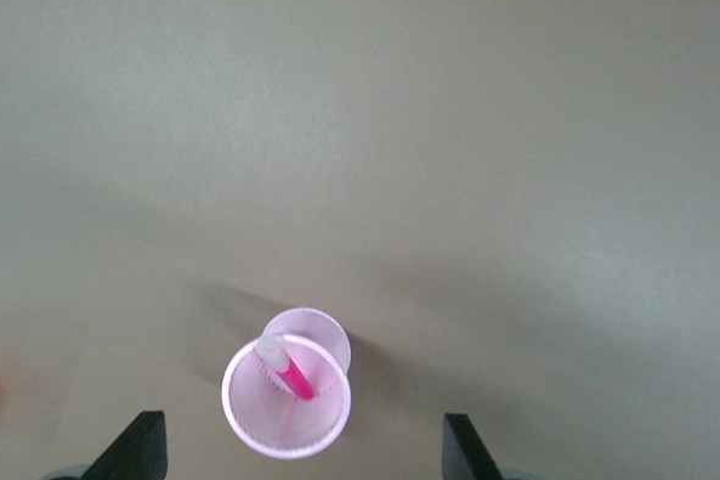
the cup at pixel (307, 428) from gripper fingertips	20 centimeters
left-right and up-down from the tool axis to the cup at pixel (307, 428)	1 centimeter left, then 8 centimeters down
